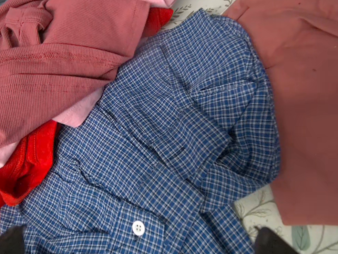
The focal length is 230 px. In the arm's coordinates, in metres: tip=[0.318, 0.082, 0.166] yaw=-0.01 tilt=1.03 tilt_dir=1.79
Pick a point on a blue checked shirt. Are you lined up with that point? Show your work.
Blue checked shirt: at (161, 126)
Spot straight below the gripper: (194, 244)
Gap right in the picture ≈ -0.021 m
Gap up in the picture ≈ 0.107 m
Picture right, in the arm's axes = (cos(yaw), sin(yaw)) = (cos(-0.01), sin(-0.01)) = (1.000, -0.010)
Picture up, in the arm's axes = (-sin(yaw), cos(yaw)) = (0.010, 1.000)
Move = gap right * picture right + gap up * picture up = -0.021 * (1.000, -0.010) + 0.107 * (0.010, 1.000) = (-0.020, 0.107) m
Target = tip + move = (0.318, 0.082) + (-0.020, 0.107) = (0.298, 0.189) m
Length of the move = sqrt((-0.020)^2 + 0.107^2) = 0.109 m
Lined up (within 0.02 m)? 0.109 >= 0.02, so no
